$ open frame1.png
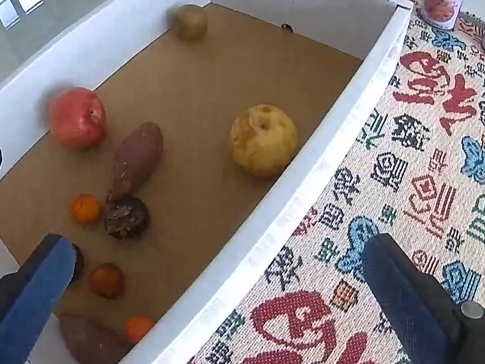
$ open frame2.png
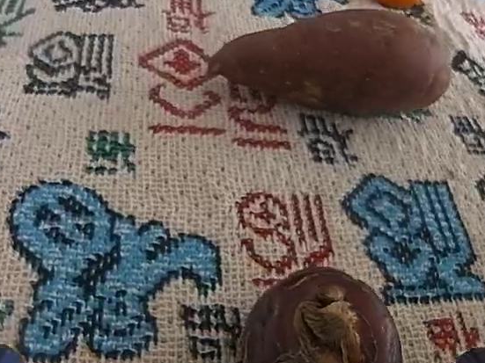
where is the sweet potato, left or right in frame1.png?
Left.

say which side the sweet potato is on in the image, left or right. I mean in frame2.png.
Right.

